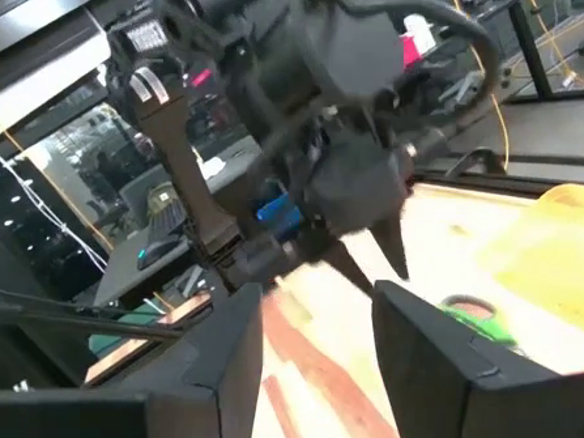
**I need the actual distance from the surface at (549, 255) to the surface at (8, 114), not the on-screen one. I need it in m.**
Approx. 3.67 metres.

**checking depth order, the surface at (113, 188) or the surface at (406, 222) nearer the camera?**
The surface at (406, 222).

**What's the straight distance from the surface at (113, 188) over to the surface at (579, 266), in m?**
Approx. 3.52 metres.

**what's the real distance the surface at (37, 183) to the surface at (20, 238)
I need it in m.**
Approx. 0.46 metres.

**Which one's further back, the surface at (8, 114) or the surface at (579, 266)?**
The surface at (8, 114).

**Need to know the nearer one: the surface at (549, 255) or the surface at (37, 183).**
The surface at (549, 255).

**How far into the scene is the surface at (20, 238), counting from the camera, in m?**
Approx. 3.26 metres.

